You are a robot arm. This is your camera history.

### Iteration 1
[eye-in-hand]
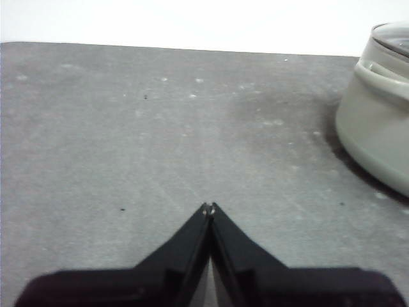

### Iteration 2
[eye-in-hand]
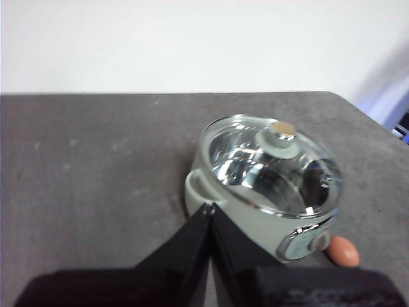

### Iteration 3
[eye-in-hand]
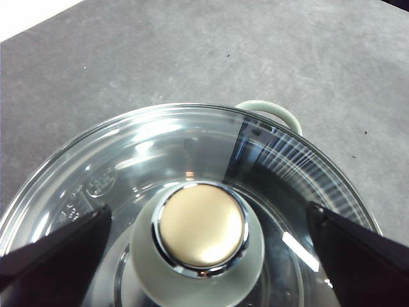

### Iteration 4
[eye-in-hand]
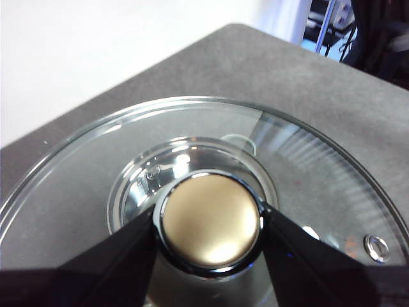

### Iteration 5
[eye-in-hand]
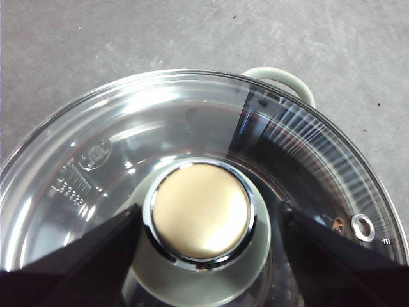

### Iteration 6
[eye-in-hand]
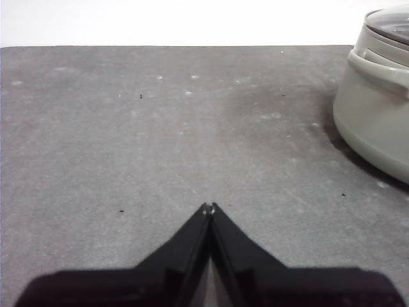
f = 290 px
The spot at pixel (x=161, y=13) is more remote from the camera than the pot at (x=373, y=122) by thirty-six centimetres.
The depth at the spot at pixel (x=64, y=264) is twenty-two centimetres.
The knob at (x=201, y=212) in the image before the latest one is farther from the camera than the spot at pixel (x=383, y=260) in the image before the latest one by four centimetres.
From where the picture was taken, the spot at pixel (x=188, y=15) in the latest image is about sixty-seven centimetres away.
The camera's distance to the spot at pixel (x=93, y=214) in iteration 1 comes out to twenty-six centimetres.
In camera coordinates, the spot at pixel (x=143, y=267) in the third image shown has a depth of fourteen centimetres.
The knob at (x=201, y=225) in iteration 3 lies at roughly fourteen centimetres from the camera.
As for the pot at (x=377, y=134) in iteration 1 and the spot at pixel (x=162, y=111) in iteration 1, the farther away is the spot at pixel (x=162, y=111) in iteration 1.
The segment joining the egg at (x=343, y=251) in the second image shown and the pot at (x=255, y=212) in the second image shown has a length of twenty-two centimetres.
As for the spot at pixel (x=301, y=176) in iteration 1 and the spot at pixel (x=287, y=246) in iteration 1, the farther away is the spot at pixel (x=301, y=176) in iteration 1.
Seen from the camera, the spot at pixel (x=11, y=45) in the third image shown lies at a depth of forty-seven centimetres.
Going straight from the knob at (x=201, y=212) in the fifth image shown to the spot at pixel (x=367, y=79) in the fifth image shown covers forty centimetres.
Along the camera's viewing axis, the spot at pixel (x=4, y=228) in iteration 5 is seventeen centimetres out.
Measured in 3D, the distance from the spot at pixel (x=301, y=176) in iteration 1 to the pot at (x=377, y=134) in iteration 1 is nine centimetres.
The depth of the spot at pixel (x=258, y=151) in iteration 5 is twenty-four centimetres.
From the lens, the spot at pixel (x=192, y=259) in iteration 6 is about eight centimetres away.
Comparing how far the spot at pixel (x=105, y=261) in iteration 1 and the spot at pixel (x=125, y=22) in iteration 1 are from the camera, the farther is the spot at pixel (x=125, y=22) in iteration 1.
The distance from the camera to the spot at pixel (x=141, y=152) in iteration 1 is thirty-five centimetres.
